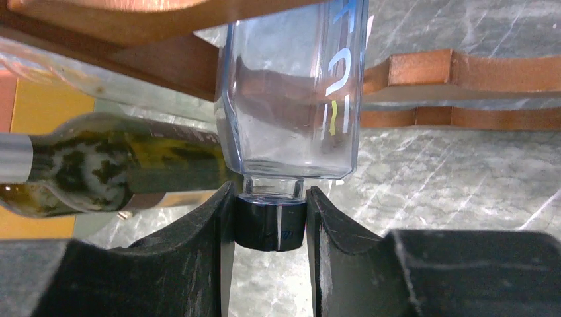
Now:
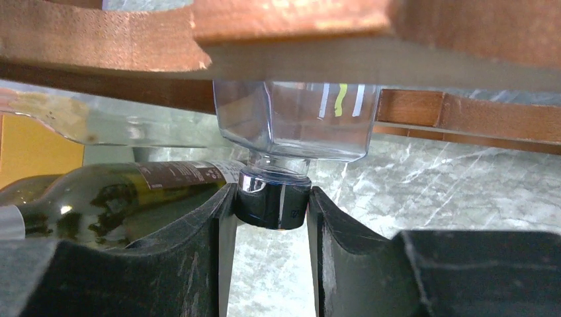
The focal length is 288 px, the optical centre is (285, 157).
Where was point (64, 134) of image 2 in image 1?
[75, 84]
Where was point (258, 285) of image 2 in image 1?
[255, 265]
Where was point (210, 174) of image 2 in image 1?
[210, 138]
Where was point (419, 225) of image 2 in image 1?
[414, 191]
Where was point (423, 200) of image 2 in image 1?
[417, 166]
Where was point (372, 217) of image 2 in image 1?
[368, 186]
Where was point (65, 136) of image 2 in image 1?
[75, 86]
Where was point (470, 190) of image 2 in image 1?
[462, 152]
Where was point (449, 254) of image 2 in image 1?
on the gripper
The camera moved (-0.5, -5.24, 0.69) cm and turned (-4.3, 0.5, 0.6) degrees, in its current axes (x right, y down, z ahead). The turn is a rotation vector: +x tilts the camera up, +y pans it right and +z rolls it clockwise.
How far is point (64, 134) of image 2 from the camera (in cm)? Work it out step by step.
In image 1: (75, 84)
Lens distortion: small
Corrected for the turn = (75, 84) rotated by (4.3, -0.5, -0.6) degrees = (66, 62)
Shift in y = 62 − 134 = -72 px
Pixels from centre = 62 − 157 = -95 px
Depth = (focal length × move down − pixels from centre × move ahead) ÷ shift = (288 × (-5.24) − (-95) × 0.69) ÷ (-72) = (-1509.12 − (-65.55)) ÷ (-72) = -1443.57 ÷ (-72) = 20.0 cm
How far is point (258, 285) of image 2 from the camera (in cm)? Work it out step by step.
In image 1: (255, 265)
Lens distortion: small
Corrected for the turn = (255, 265) rotated by (4.3, -0.5, -0.6) degrees = (254, 241)
Shift in y = 241 − 285 = -44 px
Pixels from centre = 241 − 157 = 84 px
Depth = (focal length × move down − pixels from centre × move ahead) ÷ shift = (288 × (-5.24) − 84 × 0.69) ÷ (-44) = (-1509.12 − 57.96) ÷ (-44) = -1567.08 ÷ (-44) = 35.6 cm
